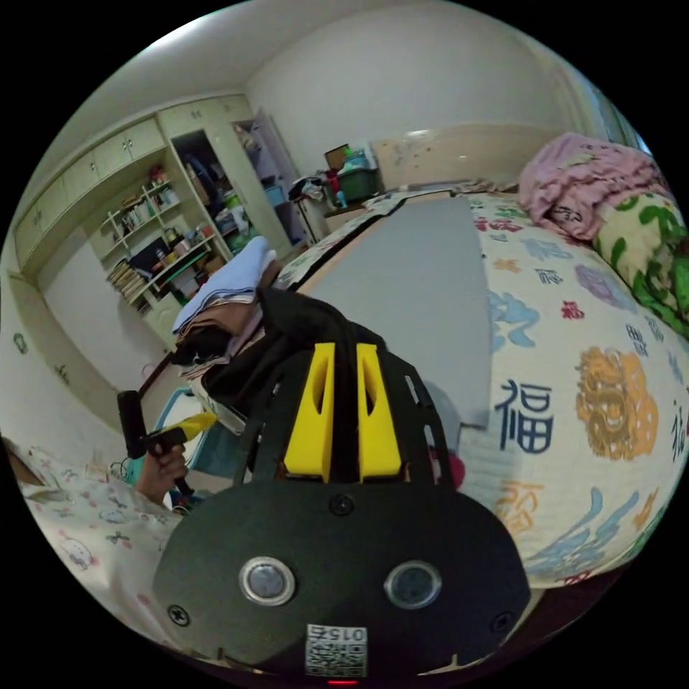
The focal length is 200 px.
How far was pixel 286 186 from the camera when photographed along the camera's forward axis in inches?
129.72

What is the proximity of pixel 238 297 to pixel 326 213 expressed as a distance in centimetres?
297.1

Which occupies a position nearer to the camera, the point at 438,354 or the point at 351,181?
the point at 438,354

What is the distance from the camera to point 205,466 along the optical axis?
96.4 centimetres

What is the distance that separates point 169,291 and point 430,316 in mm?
3953

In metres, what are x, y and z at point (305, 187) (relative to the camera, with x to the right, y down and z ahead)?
(-0.661, -2.731, 2.704)

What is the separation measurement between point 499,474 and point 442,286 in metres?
0.49

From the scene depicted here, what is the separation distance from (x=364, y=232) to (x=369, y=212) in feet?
3.35

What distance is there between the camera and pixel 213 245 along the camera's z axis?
2.86 meters

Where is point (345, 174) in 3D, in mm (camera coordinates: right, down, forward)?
(7, -2634, 2337)

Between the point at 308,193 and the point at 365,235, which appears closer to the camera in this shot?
the point at 365,235

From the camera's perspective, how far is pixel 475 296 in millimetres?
459

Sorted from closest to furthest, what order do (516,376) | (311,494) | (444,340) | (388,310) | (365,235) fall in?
(311,494)
(516,376)
(444,340)
(388,310)
(365,235)

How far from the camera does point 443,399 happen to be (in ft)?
1.05

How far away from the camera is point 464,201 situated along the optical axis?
126.7 centimetres

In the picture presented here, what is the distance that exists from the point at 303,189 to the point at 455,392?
3789 millimetres

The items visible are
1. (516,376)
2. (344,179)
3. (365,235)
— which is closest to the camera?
(516,376)

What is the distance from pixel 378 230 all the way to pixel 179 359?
4.354 feet

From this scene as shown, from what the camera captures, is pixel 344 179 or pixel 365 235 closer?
pixel 365 235

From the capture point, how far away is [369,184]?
2487 mm

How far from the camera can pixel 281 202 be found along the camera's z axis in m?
3.45

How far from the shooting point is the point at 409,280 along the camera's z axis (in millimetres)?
610

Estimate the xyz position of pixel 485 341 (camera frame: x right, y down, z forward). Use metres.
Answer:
(0.289, -0.021, 0.361)
